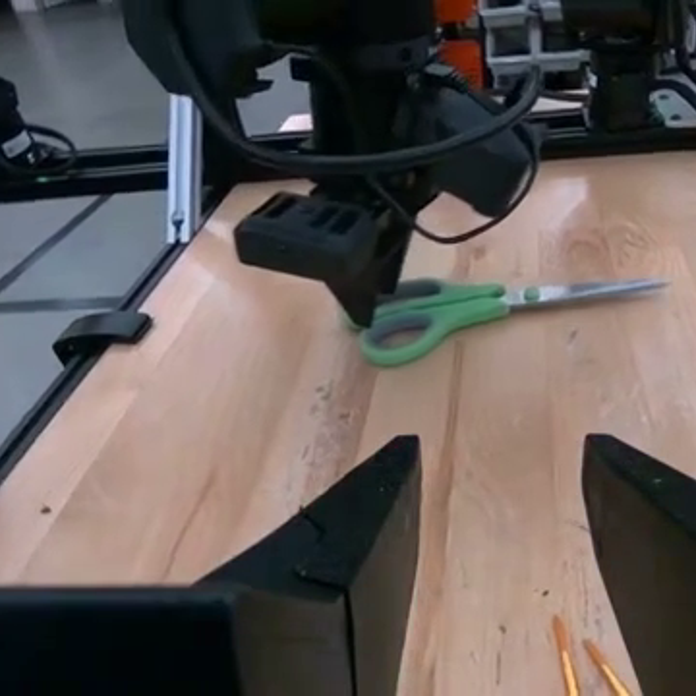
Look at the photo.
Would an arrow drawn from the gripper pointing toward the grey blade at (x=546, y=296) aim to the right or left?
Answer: right
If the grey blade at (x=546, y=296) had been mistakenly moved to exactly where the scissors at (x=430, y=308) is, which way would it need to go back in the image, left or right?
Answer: right
